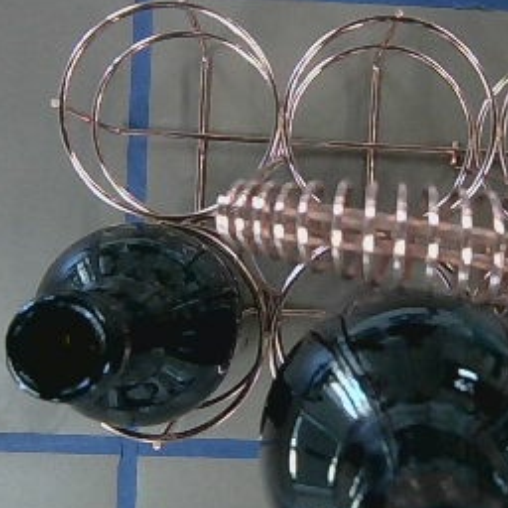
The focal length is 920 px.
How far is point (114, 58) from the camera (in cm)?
46.8
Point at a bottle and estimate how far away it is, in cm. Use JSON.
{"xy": [126, 336], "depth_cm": 23.1}
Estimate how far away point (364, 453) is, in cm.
18.2
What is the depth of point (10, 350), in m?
0.222
